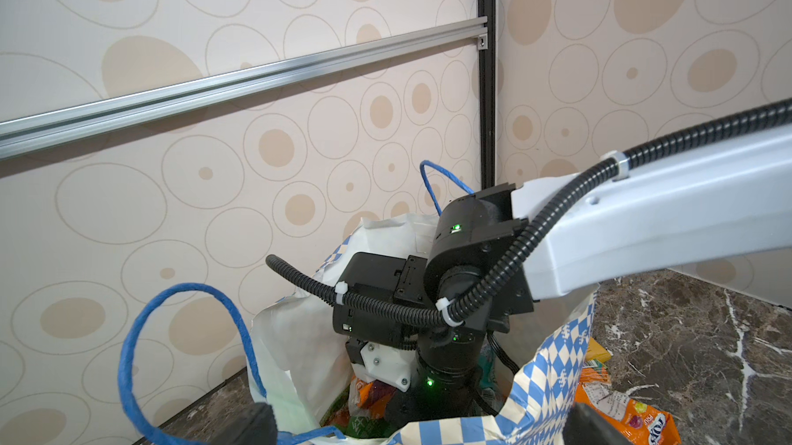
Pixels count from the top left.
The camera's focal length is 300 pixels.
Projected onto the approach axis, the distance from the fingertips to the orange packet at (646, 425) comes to 161 millimetres.
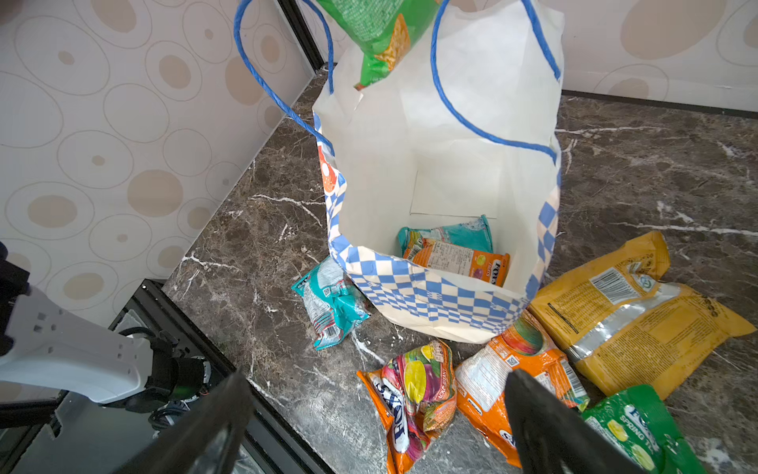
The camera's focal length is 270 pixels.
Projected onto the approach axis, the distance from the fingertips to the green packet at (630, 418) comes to 104 millimetres.
